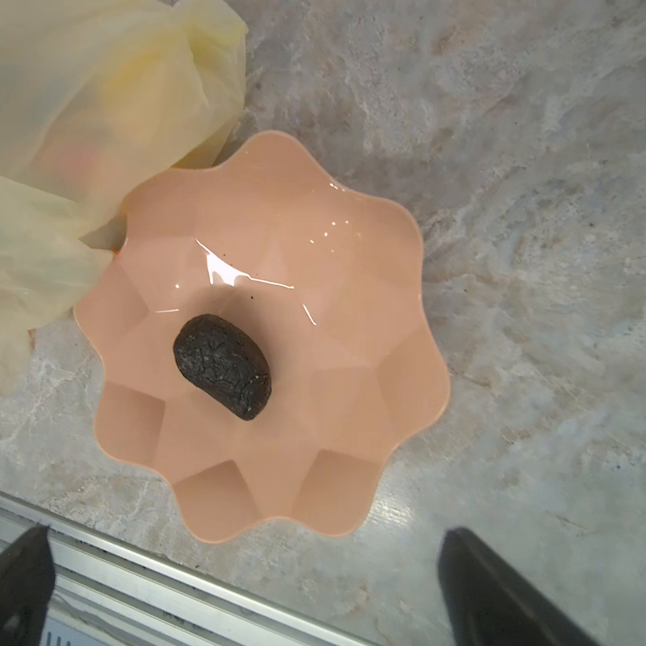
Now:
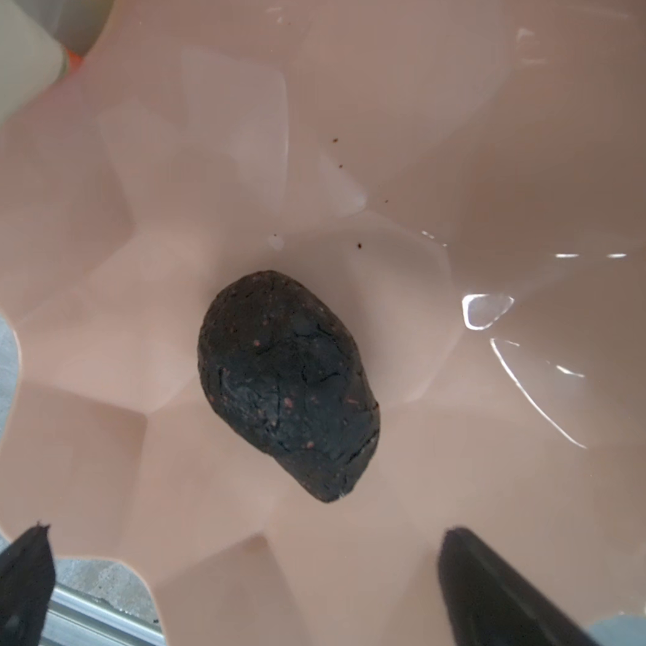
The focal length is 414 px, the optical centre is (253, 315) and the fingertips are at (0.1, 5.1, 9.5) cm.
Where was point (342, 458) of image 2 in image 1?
[241, 384]
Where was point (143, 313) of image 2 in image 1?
[155, 349]
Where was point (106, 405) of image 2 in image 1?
[143, 395]
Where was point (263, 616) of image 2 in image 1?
[233, 499]
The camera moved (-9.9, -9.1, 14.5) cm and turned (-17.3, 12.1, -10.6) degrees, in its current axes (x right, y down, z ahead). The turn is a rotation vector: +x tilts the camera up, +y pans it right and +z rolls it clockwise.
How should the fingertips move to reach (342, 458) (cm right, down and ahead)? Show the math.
Match in image 1: (241, 384)
Lens distortion: small
With the camera's turn undone = (241, 384) rotated by (17.3, -12.1, 10.6) degrees = (150, 247)
Parallax in y = 247 - 458 = -211 px
Pixels from centre = 247 - 315 = -68 px
Depth = (focal length * move down - pixels from centre * move ahead) / parallax = (414 * (-9.1) - (-68) * 14.5) / (-211) = (-3767.4 - (-986)) / (-211) = -2781.4 / (-211) = 13.2 cm
Right of the camera ≈ 2.8 cm
Down from the camera ≈ 4.2 cm
Offset = (right, down, depth) - fingertips = (2.8, 4.2, 13.2) - (0.1, 5.1, 9.5) = (2.7, -0.9, 3.7) cm
Between the fingers? no
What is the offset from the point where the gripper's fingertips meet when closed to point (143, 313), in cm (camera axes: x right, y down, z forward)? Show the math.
Match in image 1: (155, 349)
Lens distortion: small
With the camera's turn undone = (155, 349) rotated by (17.3, -12.1, 10.6) degrees = (59, 191)
Parallax in y = 191 - 313 = -122 px
Pixels from centre = 191 - 315 = -124 px
Depth = (focal length * move down - pixels from centre * move ahead) / parallax = (414 * (-9.1) - (-124) * 14.5) / (-122) = (-3767.4 - (-1798)) / (-122) = -1969.4 / (-122) = 16.1 cm
Right of the camera = (x - centre x) * depth / focal length = (143 - 253) * 16.1 / 414 = -4.3 cm
Down from the camera = (y - centre y) * depth / focal length = (313 - 315) * 16.1 / 414 = -0.1 cm
Offset = (right, down, depth) - fingertips = (-4.3, -0.1, 16.1) - (0.1, 5.1, 9.5) = (-4.4, -5.2, 6.6) cm
Between the fingers? no
